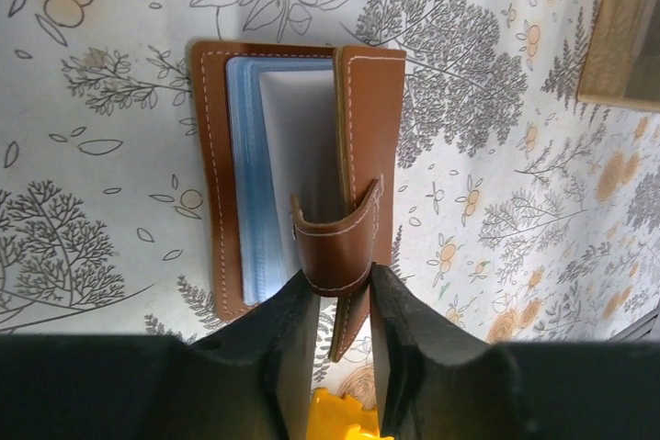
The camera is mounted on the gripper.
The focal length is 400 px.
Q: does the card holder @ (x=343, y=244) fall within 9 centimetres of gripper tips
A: Yes
